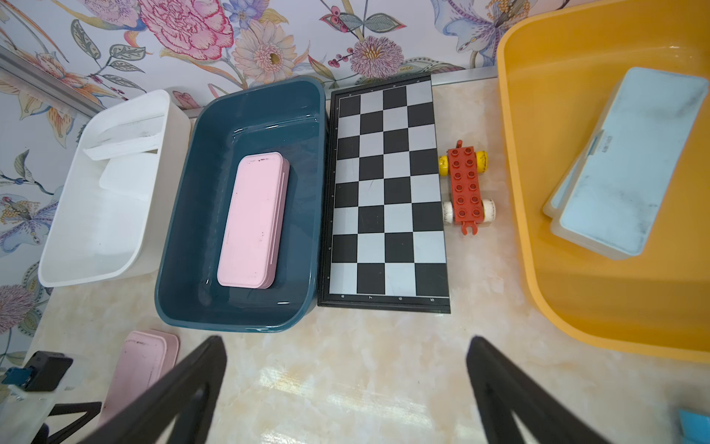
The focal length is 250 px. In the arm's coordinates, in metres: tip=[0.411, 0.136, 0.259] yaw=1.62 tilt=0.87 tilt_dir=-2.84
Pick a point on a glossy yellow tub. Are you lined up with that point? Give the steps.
Glossy yellow tub: pixel (634, 304)
Spot straight below the gripper: (402, 329)
Error right in the image ≈ 0.238 m
Error up in the image ≈ 0.027 m
Image right, in the arm's axes = (cos(yaw), sin(yaw)) = (cos(1.62), sin(1.62)) = (-0.049, 0.999)
Image up, in the arm's axes = (-sin(yaw), cos(yaw)) = (-0.999, -0.049)
Move = error right × image right + error up × image up = 0.238 × (-0.049, 0.999) + 0.027 × (-0.999, -0.049) = (-0.039, 0.236) m
Target = tip + move = (0.411, 0.136) + (-0.039, 0.236) = (0.372, 0.372) m
Distance to move = √((-0.039)² + 0.236²) = 0.239 m
Lined up (within 0.02 m)? 0.239 ≥ 0.02, so no
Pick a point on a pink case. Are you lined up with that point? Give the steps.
Pink case: pixel (255, 218)
Spot straight below the gripper: (402, 329)
Error right in the image ≈ -0.208 m
Error up in the image ≈ 0.143 m
Image right, in the arm's axes = (cos(yaw), sin(yaw)) = (cos(1.62), sin(1.62)) = (-0.049, 0.999)
Image up, in the arm's axes = (-sin(yaw), cos(yaw)) = (-0.999, -0.049)
Move = error right × image right + error up × image up = -0.208 × (-0.049, 0.999) + 0.143 × (-0.999, -0.049) = (-0.133, -0.215) m
Target = tip + move = (0.411, 0.136) + (-0.133, -0.215) = (0.278, -0.079) m
Distance to move = √((-0.133)² + (-0.215)²) = 0.253 m
Lined up (within 0.02 m)? 0.253 ≥ 0.02, so no
